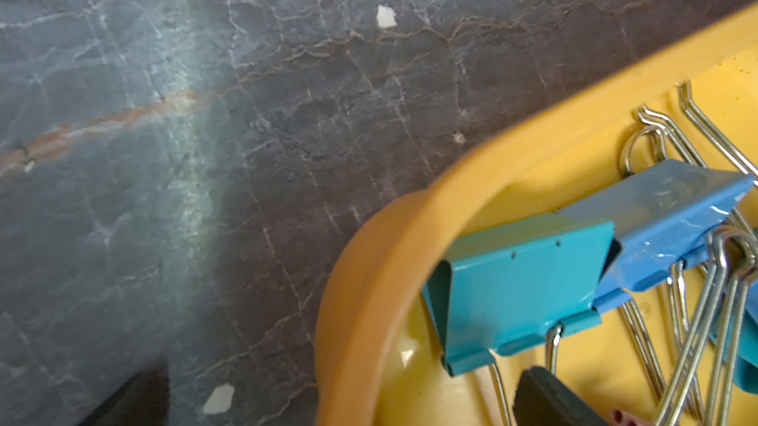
If I add a logo on one half, which half makes it overlap the blue clip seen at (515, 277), right or left? -> right
Which vertical rule-of-thirds line is the blue clip farther from: right or left? -> left
